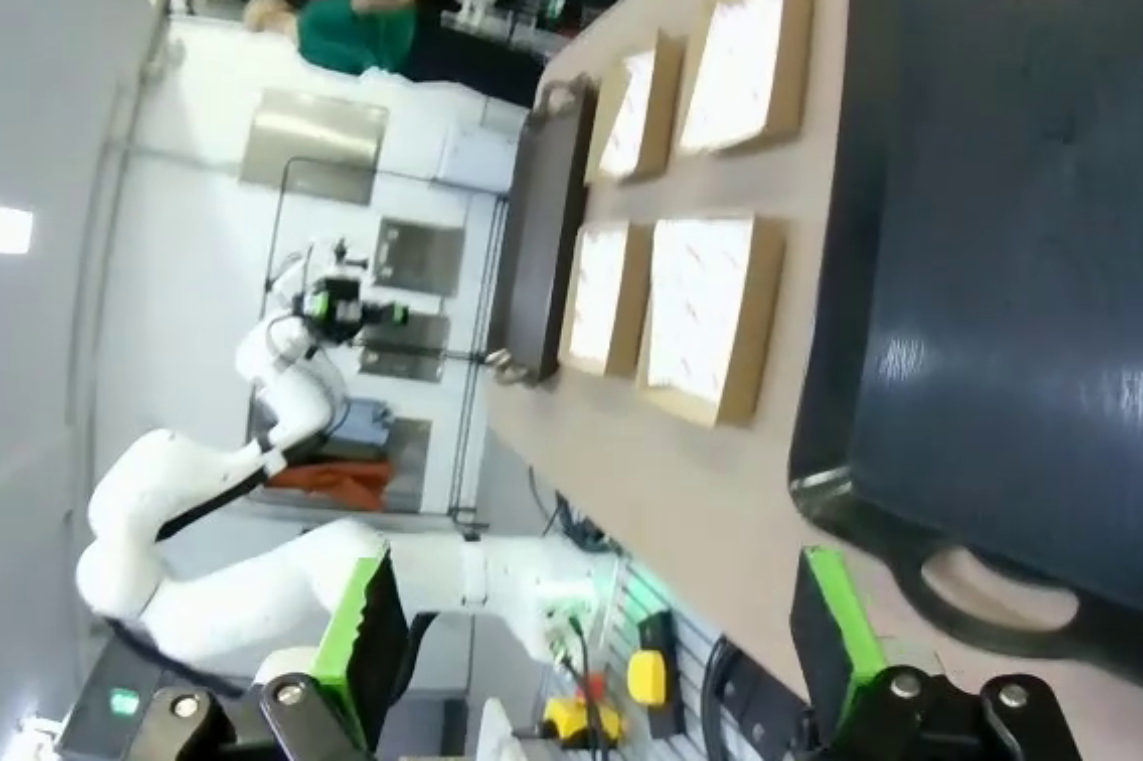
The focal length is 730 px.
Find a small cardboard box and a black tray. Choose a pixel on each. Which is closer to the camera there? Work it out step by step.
Small cardboard box: pixel (610, 262), depth ≈ 69.1 cm
Black tray: pixel (548, 258), depth ≈ 91.0 cm
Compare the depths: 69.1 < 91.0
Closer to the camera: small cardboard box
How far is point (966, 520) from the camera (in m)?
0.292
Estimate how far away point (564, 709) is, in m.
0.891
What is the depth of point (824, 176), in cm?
42.8
